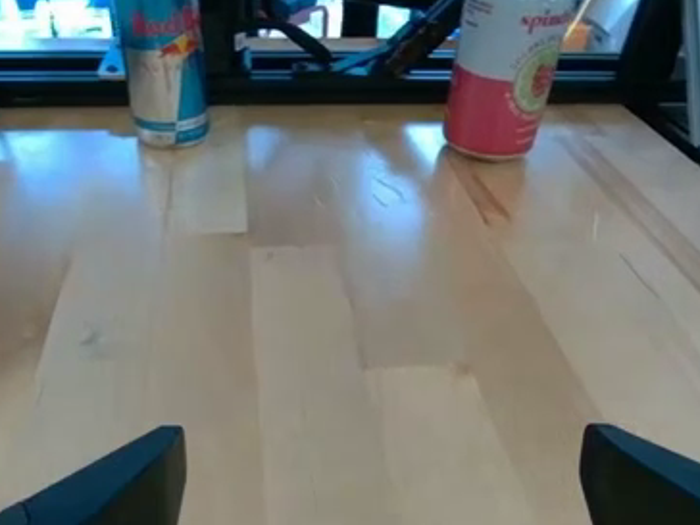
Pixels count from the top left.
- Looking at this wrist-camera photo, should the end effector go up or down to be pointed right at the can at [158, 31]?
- Up.
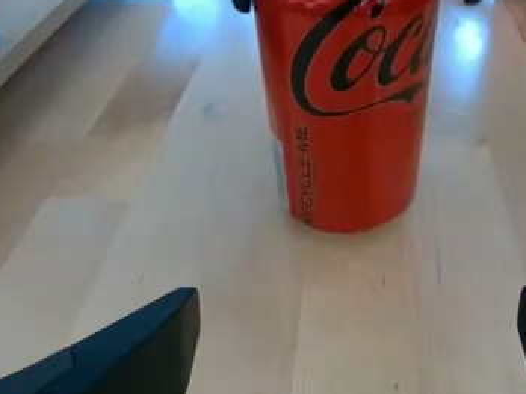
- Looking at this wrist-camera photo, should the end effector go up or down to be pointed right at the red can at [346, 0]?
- Up.
